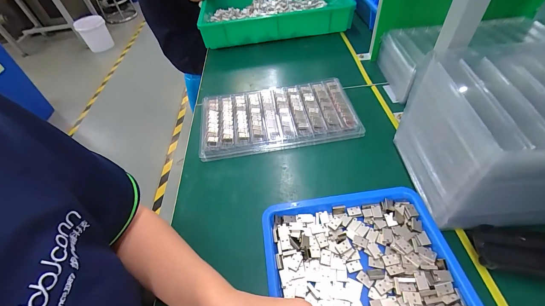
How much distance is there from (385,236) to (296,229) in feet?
0.38

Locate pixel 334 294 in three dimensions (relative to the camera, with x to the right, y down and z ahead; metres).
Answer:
(0.072, 0.164, 0.295)

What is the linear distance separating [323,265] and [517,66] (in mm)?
480

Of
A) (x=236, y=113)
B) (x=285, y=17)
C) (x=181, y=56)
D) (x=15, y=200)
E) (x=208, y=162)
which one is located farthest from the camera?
(x=181, y=56)

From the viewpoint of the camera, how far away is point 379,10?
583 millimetres

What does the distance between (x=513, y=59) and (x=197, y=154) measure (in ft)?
1.87

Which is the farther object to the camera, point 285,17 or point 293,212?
point 285,17

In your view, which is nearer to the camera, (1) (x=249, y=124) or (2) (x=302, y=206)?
(2) (x=302, y=206)

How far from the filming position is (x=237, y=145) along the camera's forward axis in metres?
0.47

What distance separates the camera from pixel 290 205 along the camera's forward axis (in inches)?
14.11

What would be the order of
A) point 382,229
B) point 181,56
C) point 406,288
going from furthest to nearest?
point 181,56 → point 382,229 → point 406,288

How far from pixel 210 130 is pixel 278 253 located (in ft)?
0.88

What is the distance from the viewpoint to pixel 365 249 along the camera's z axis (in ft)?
1.06

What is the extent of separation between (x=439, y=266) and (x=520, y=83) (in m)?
0.40

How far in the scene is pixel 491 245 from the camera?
319 mm

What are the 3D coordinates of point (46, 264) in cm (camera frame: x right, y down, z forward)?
(-15.9, 7.9, 18.0)

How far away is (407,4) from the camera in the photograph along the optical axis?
0.60 metres

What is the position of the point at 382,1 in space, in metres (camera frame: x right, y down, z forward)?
(0.246, -0.338, 0.571)

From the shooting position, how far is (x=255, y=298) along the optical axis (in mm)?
231

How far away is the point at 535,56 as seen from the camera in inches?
16.82

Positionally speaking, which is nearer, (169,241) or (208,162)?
(169,241)

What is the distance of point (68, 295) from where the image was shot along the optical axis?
0.18 m

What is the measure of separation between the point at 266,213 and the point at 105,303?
19.7cm
